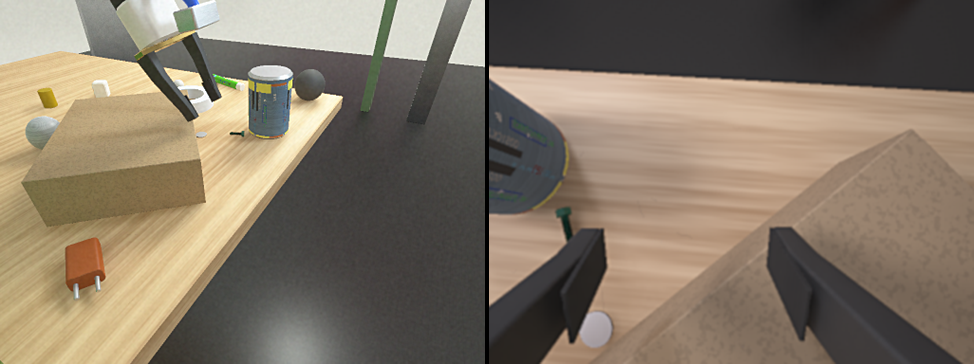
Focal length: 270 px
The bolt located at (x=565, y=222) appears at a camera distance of 168 mm.
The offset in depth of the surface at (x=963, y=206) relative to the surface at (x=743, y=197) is -60 mm.
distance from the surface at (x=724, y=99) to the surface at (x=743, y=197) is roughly 73 mm
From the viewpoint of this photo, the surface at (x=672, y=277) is 178 mm away.
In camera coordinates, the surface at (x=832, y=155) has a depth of 204 mm.
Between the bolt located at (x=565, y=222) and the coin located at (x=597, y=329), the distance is 70 mm.
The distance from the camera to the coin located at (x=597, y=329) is 166 mm.
